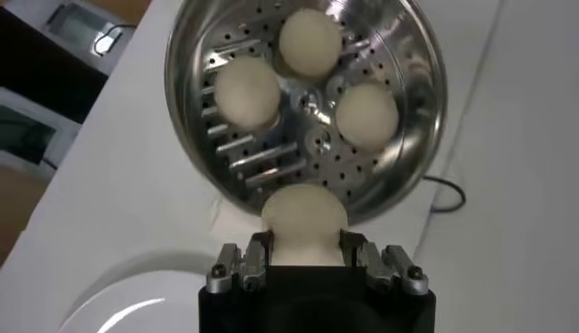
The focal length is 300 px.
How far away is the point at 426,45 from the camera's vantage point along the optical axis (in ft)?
1.06

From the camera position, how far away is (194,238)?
0.47 metres

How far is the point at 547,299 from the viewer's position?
21.83 inches

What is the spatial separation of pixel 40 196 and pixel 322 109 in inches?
38.91

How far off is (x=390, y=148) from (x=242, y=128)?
0.18m

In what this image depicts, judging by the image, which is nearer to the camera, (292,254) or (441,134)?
(292,254)

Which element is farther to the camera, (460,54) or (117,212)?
(460,54)

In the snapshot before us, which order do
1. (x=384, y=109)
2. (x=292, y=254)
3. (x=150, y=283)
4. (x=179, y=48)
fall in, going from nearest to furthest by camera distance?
1. (x=292, y=254)
2. (x=179, y=48)
3. (x=384, y=109)
4. (x=150, y=283)

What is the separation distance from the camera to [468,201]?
1.781ft

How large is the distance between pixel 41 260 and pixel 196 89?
0.35 metres

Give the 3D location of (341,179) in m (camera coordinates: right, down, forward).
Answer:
(0.060, 0.015, 0.365)

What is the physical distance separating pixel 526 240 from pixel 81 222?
769mm

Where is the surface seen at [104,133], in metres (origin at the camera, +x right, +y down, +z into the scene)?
(-0.293, -0.053, 0.457)

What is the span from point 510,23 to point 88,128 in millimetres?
794

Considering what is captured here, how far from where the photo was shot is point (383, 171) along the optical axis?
364mm

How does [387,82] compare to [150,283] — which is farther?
[150,283]

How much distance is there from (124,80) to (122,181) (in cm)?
16.1

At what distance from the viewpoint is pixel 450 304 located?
51.7 cm

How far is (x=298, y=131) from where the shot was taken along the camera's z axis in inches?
14.24

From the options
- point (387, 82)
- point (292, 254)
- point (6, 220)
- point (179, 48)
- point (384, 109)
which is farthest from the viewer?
point (6, 220)

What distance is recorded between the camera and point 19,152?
35.44 inches

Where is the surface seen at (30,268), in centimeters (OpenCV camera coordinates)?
(-37.6, 14.4, 42.1)

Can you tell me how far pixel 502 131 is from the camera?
1.837 ft
